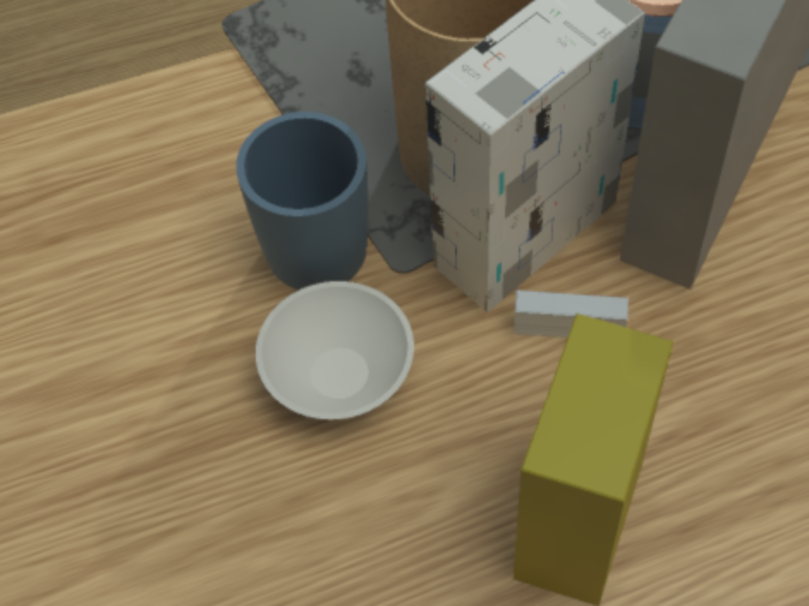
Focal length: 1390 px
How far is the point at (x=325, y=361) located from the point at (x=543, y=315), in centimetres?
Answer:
12.4
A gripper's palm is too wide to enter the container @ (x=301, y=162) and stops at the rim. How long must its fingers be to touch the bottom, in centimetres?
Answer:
7.9
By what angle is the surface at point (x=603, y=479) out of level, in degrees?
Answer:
0
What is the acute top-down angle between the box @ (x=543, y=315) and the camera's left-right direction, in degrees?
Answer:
6
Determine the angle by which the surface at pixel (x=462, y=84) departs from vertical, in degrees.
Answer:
90
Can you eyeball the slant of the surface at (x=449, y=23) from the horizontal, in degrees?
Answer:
90
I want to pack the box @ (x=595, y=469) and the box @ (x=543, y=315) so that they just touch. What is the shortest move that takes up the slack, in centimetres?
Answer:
6.4
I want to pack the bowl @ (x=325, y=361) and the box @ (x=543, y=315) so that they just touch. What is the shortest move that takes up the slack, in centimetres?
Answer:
5.8
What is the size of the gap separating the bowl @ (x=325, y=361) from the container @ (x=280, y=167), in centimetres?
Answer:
1.0
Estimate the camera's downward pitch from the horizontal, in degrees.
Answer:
59
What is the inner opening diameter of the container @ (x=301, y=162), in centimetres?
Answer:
6.0
